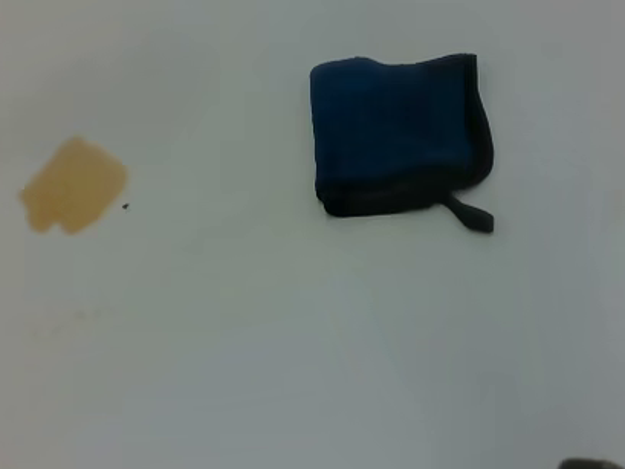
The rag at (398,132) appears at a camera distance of 0.586 meters.
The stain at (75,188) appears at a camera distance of 0.604 meters.
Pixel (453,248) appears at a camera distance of 0.546 meters.
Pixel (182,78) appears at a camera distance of 0.647 meters.
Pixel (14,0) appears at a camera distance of 0.711 meters.
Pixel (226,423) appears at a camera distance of 0.501 meters.
